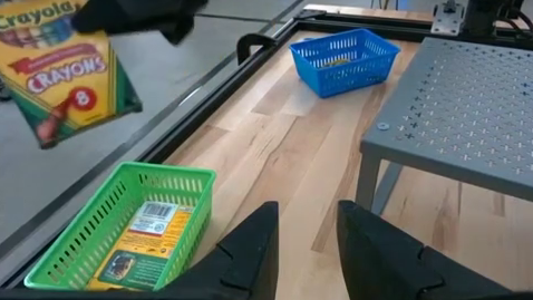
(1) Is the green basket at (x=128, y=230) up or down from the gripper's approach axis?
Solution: Down
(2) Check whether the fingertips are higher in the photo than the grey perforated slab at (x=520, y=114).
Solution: No
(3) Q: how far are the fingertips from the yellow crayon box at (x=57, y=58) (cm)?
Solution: Approx. 22.5 cm
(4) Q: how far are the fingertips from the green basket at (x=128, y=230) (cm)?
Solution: Approx. 30.8 cm
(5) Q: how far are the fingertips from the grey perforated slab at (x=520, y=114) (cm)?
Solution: Approx. 25.8 cm
